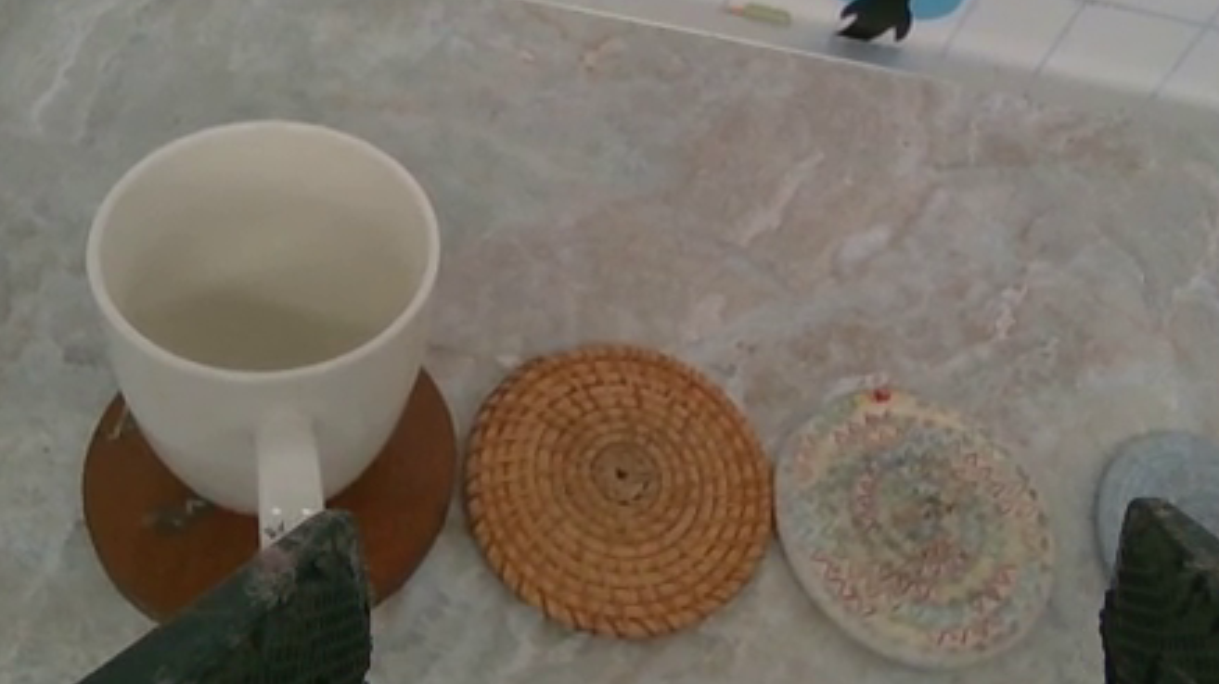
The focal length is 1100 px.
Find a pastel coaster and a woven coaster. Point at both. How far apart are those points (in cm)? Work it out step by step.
Pastel coaster: pixel (914, 524), depth ≈ 39.1 cm
Woven coaster: pixel (616, 490), depth ≈ 37.1 cm
Gap in the image plane ≈ 10.6 cm
Depth gap = 39.1 − 37.1 = 2.0 cm
Straight-line distance = √(gap in the image plane² + depth gap²) = √(10.6² + 2.0²) = 10.8 cm
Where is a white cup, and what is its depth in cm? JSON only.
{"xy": [268, 282], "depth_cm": 32.3}
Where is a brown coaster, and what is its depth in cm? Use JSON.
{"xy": [171, 518], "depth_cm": 31.8}
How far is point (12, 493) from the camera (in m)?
0.32
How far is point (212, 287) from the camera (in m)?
0.31
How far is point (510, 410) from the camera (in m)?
0.38
